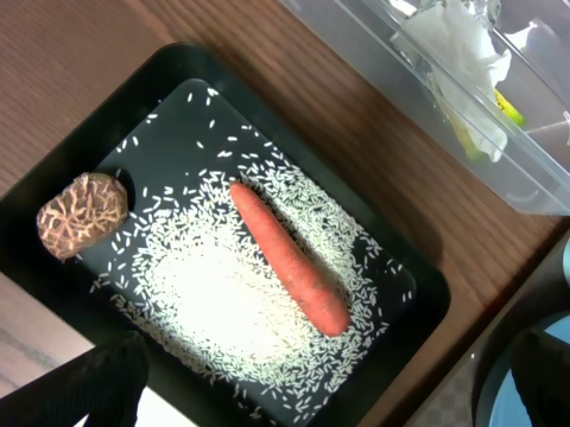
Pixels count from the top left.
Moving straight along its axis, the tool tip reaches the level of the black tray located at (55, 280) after 14.5 centimeters.
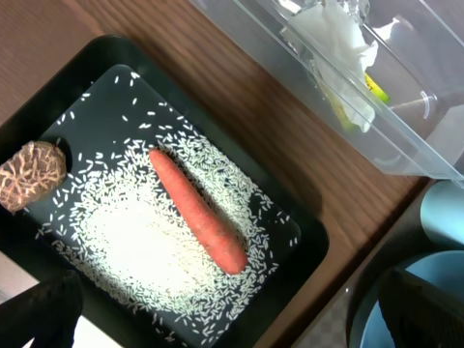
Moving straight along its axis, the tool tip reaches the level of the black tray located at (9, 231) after 14.3 centimeters.
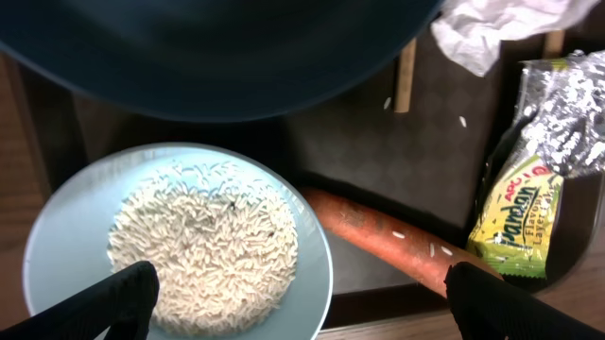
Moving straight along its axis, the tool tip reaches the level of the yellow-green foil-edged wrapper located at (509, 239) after 7.6 centimeters.
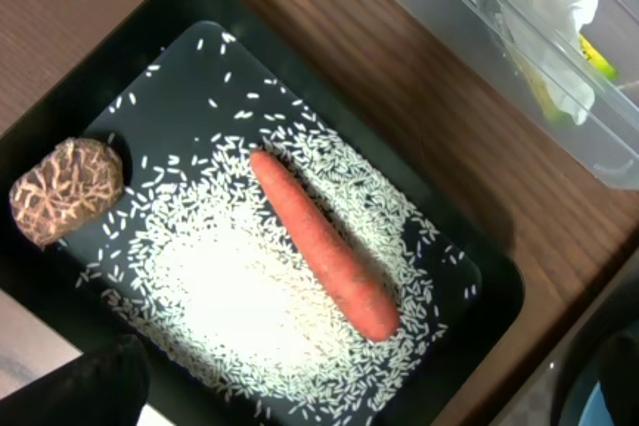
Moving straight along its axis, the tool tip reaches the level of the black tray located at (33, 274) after 14.3 centimeters.
